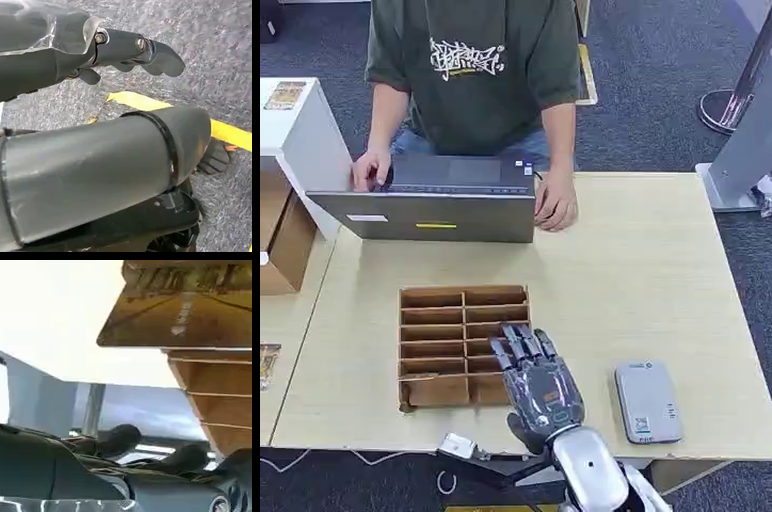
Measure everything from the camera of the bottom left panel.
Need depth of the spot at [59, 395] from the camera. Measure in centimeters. Approximately 157.5 cm.
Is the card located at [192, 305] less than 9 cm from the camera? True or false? False.
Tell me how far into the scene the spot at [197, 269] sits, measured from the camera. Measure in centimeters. Approximately 14.4 cm.
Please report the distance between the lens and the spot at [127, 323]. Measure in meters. Approximately 0.140 m.
